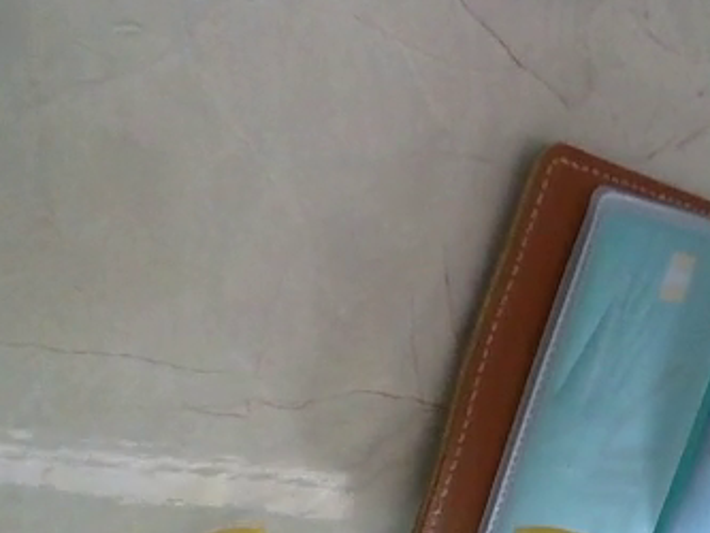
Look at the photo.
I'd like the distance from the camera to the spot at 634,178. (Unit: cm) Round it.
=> 17
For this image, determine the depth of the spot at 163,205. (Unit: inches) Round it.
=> 5
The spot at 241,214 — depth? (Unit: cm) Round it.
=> 14
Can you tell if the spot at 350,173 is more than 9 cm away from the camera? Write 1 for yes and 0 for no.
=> 1
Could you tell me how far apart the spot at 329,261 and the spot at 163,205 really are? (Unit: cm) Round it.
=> 3
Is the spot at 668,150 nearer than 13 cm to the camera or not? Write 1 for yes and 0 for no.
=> 0
